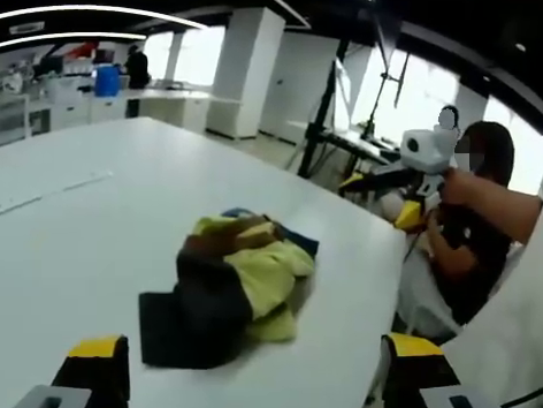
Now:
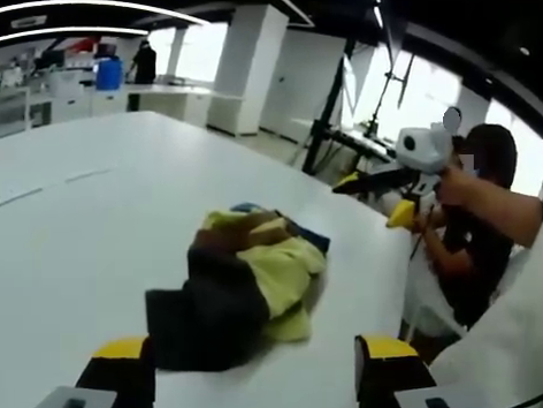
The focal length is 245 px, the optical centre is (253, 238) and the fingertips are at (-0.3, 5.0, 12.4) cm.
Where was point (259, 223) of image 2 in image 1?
[247, 227]
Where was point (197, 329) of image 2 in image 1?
[186, 329]
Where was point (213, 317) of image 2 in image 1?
[201, 318]
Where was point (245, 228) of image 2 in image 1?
[233, 233]
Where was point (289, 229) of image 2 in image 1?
[276, 233]
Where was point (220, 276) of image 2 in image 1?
[207, 279]
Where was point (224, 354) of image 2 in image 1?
[214, 353]
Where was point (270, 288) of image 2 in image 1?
[255, 290]
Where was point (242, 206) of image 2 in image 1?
[231, 212]
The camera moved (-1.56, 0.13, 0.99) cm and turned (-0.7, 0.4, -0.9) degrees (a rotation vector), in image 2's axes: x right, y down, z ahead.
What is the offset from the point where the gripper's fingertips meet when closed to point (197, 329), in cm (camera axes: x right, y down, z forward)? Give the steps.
In image 1: (186, 329)
Lens distortion: too large to triangulate
Depth: about 19.9 cm
Right of the camera: about -4.9 cm
Down from the camera: about 7.9 cm
From the fingertips = (right, down, depth) - fingertips = (-4.9, 7.9, 19.9) - (-0.3, 5.0, 12.4) = (-4.6, 2.9, 7.5) cm
Between the fingers? no
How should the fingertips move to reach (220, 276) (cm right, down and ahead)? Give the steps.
In image 1: (207, 279)
Lens distortion: small
Without the rotation = (207, 279) rotated by (0.7, -0.4, 0.9) degrees = (205, 275)
Parallax in x = 205 - 220 = -15 px
Pixels from centre = 205 - 253 = -48 px
Depth = (focal length * move right - pixels from centre * move ahead) / parallax = (245 * (-1.56) - (-48) * 0.99) / (-15) = (-382.2 - (-47.52)) / (-15) = -334.68 / (-15) = 22.3 cm
Right of the camera = (x - centre x) * depth / focal length = (220 - 253) * 22.3 / 245 = -3.0 cm
Down from the camera = (y - centre y) * depth / focal length = (276 - 238) * 22.3 / 245 = 3.5 cm
From the fingertips = (right, down, depth) - fingertips = (-3.0, 3.5, 22.3) - (-0.3, 5.0, 12.4) = (-2.7, -1.5, 9.9) cm
Between the fingers? no
